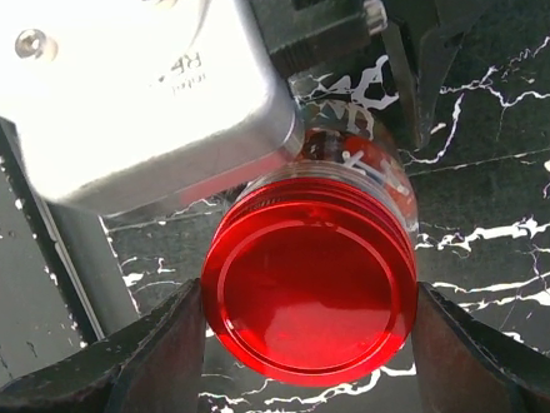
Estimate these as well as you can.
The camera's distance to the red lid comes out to 5 inches.
